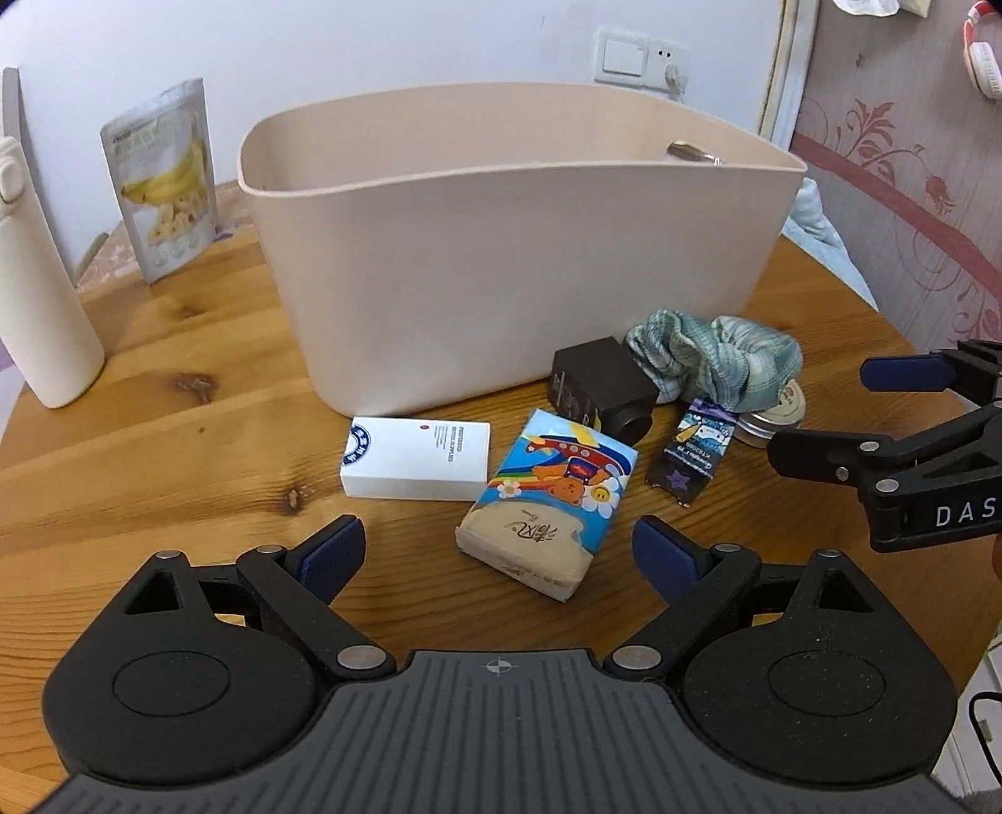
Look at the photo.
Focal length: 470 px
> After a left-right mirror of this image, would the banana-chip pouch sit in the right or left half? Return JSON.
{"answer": "right"}
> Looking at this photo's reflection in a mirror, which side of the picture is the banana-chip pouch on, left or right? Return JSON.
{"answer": "right"}
